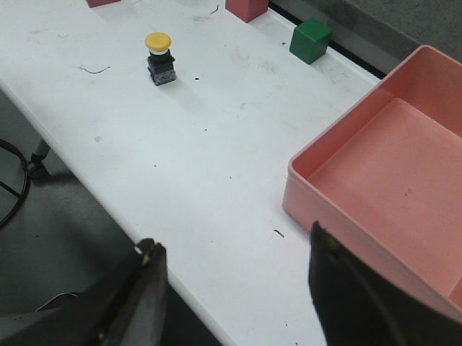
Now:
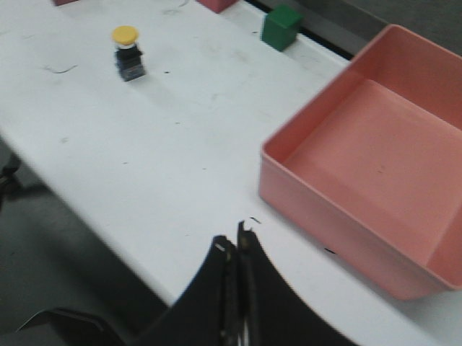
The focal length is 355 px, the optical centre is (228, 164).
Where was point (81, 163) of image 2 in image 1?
[113, 164]
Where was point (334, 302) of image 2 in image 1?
hidden
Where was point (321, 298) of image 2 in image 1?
hidden
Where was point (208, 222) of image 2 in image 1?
[231, 230]
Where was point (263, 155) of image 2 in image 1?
[290, 171]
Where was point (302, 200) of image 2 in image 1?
[324, 217]
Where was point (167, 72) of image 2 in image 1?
[197, 78]
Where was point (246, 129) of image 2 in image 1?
[272, 140]
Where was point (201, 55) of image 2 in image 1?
[231, 63]
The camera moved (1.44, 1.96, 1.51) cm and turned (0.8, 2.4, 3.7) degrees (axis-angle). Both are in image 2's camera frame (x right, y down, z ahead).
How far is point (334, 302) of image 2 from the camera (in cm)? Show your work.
In image 1: hidden, so can't triangulate
Depth ~ 39.8 cm
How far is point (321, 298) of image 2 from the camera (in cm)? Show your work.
In image 1: hidden, so can't triangulate
Depth ~ 39.9 cm
